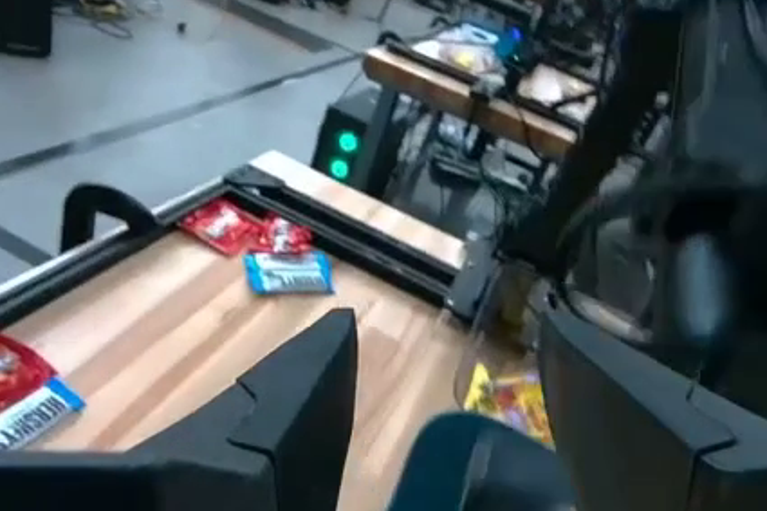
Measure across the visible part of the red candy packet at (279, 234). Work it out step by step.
Real size ≈ 6.2 cm
Opposite edges: (258, 234), (311, 234)
Size in pixels = 311 - 258 = 53 px
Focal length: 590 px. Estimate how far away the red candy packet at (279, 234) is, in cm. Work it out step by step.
Distance = focal length · real size / size in pixels = 590 · 6.2 / 53 = 69.0 cm
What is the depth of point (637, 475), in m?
0.072
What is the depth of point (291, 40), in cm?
492.3
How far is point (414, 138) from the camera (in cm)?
286.3
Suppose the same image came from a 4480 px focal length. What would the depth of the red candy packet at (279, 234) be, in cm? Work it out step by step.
Distance = focal length · real size / size in pixels = 4480 · 6.2 / 53 = 524.1 cm
